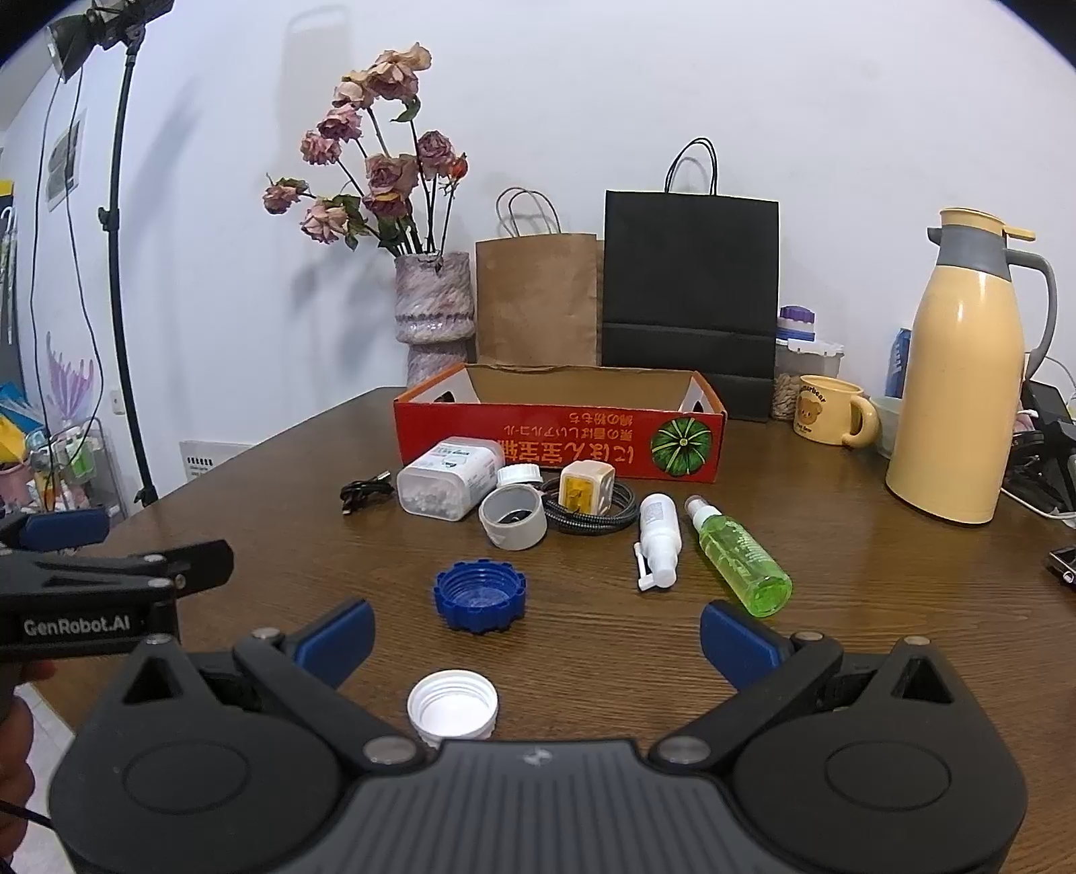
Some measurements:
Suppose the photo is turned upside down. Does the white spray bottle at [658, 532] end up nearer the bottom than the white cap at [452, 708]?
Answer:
yes
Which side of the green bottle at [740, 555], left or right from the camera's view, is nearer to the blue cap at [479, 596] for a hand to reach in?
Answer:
left
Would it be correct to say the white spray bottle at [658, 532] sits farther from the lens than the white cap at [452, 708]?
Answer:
yes
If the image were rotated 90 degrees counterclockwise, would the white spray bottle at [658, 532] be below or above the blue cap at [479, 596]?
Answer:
above
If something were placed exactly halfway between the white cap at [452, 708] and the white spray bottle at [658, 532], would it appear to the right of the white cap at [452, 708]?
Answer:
yes
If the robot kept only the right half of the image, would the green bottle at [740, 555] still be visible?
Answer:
yes
